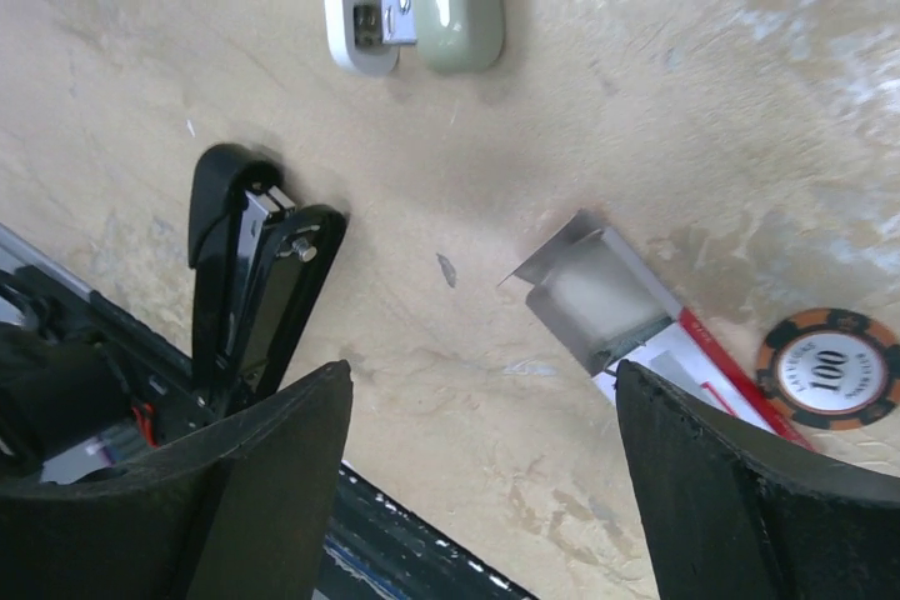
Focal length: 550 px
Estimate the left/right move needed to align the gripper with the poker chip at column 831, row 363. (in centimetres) It comes to 10.5 centimetres to the right.
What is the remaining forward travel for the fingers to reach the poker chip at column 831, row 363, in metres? 0.015 metres along the approach axis.
